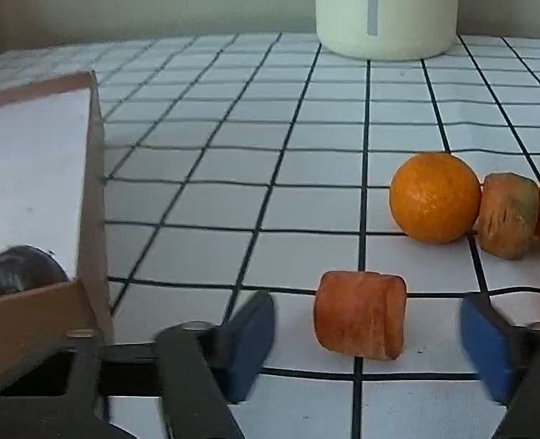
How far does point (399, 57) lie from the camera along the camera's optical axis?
41.8cm

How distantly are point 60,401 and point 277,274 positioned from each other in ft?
0.45

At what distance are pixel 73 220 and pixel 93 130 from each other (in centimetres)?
4.7

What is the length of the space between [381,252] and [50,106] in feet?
0.73

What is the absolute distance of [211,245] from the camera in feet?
0.74

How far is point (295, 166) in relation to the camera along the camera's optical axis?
28.1 centimetres

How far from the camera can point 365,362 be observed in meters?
0.16

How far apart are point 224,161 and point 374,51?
0.20 meters

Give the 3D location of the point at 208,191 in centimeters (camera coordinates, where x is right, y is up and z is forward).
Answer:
(-3.1, 1.4, 26.5)

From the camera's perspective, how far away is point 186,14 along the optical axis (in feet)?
1.87

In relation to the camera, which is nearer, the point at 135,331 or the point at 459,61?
the point at 135,331

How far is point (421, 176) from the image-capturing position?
200 millimetres

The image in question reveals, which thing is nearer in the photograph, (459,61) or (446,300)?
(446,300)

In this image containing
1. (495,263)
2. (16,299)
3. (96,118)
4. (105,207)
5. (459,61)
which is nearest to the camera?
(16,299)

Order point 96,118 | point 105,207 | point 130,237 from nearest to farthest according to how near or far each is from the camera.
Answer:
point 130,237, point 105,207, point 96,118

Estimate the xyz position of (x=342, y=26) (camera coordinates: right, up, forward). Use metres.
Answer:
(0.059, 0.166, 0.421)

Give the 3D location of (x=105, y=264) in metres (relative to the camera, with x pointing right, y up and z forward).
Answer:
(-0.072, -0.020, 0.217)

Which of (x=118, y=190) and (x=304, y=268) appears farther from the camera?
(x=118, y=190)

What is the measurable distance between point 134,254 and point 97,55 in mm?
370

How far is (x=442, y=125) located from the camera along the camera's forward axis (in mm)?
309

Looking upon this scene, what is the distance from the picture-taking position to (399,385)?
0.506 feet

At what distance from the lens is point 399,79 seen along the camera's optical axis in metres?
0.39

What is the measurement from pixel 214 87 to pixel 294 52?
10.8 centimetres
